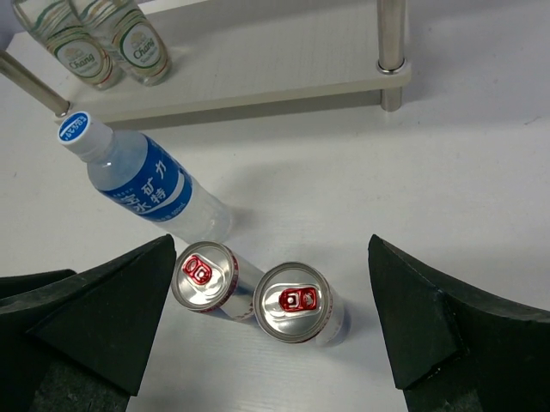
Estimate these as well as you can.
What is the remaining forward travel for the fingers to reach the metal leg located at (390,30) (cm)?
25 centimetres.

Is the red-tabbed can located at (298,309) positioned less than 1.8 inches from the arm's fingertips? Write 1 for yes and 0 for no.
0

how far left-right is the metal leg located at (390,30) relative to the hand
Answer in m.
Right 0.10 metres.

